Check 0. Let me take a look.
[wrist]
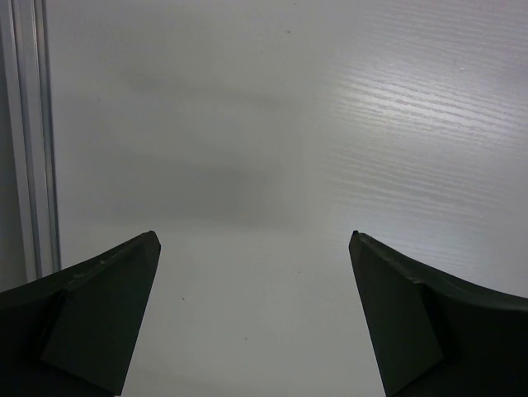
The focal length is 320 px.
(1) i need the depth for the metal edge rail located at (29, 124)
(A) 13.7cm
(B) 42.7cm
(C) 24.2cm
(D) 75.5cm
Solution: (C)
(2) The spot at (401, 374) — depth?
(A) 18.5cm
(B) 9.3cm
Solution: (B)
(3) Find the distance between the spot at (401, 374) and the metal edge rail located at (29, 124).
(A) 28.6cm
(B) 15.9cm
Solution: (A)
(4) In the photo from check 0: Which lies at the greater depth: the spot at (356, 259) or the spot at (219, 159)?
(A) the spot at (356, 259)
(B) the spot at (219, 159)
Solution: (B)
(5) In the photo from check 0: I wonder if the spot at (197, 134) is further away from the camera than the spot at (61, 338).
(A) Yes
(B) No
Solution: (A)
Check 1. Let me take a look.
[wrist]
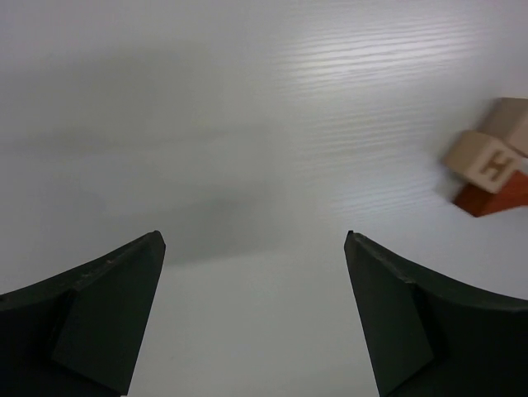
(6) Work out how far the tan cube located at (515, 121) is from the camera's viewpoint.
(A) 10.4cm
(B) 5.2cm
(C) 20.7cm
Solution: (C)
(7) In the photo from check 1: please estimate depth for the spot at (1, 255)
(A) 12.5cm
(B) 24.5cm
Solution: (B)
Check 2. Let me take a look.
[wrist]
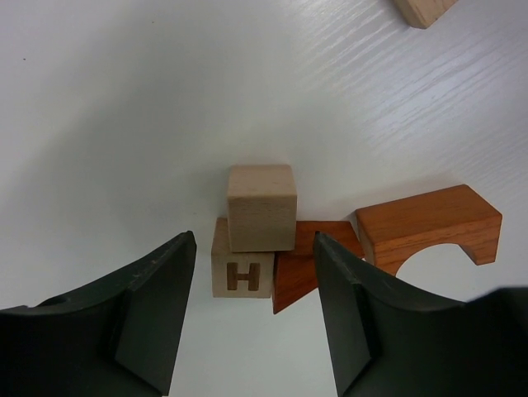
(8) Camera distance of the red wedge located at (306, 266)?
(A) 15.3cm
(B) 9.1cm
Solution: (A)
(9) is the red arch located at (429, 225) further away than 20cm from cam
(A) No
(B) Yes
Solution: (A)
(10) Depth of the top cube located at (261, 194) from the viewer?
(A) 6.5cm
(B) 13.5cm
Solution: (B)
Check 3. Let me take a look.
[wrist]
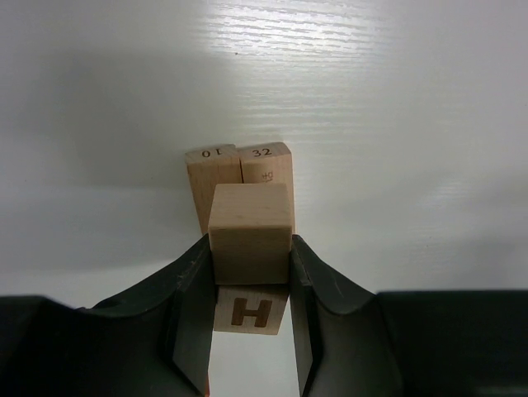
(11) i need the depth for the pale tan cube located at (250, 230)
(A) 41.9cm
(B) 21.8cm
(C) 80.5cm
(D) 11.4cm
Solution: (D)
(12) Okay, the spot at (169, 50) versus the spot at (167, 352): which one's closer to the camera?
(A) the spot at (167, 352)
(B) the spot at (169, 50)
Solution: (A)
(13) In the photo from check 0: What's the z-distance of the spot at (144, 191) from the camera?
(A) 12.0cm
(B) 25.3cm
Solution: (B)
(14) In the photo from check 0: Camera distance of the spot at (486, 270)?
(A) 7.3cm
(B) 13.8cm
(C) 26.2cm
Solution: (C)
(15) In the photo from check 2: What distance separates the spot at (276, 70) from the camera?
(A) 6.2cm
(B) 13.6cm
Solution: (B)
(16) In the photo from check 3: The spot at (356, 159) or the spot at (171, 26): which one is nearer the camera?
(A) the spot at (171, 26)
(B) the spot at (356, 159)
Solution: (A)
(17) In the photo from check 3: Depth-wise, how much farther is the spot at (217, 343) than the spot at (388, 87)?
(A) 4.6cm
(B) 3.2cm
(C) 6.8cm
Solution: (C)
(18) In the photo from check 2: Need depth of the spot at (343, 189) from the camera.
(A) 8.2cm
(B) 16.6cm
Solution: (B)
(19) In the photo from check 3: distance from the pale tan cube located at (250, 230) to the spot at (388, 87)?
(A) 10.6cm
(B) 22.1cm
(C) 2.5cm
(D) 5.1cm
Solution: (A)
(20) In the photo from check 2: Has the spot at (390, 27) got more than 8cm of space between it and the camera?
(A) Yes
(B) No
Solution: (A)
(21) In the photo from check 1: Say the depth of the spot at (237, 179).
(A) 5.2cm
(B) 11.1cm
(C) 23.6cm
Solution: (C)
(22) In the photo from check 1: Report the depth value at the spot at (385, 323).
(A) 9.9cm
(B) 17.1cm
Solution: (A)
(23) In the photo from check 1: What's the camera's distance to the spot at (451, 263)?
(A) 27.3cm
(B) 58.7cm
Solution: (A)
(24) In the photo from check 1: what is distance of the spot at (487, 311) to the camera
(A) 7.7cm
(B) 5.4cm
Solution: (B)
